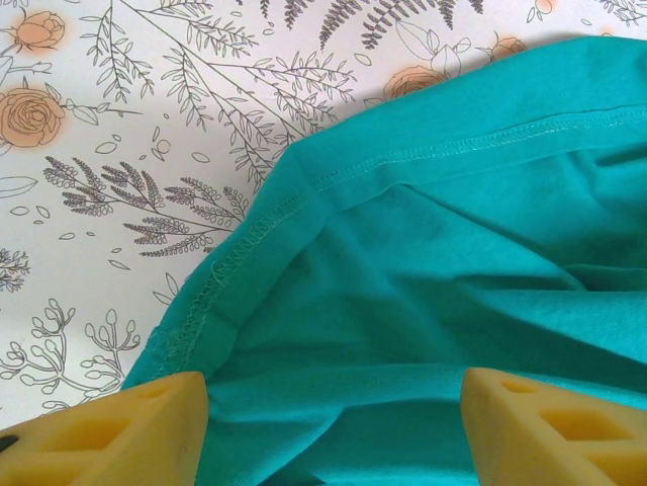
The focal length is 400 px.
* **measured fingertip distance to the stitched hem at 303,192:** 9 cm
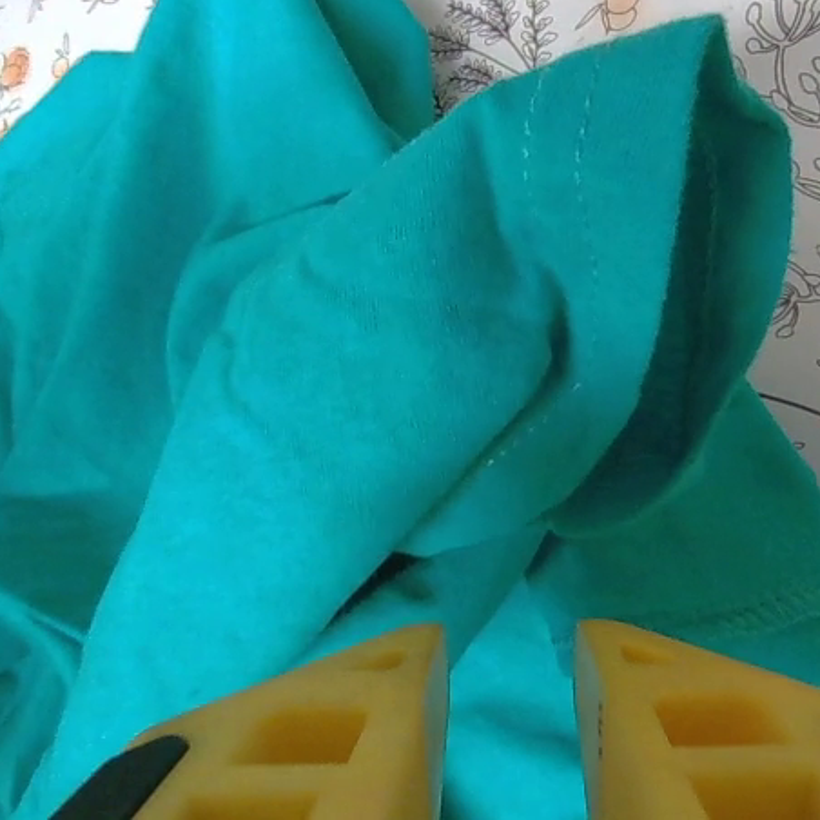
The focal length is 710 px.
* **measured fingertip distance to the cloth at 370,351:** 4 cm
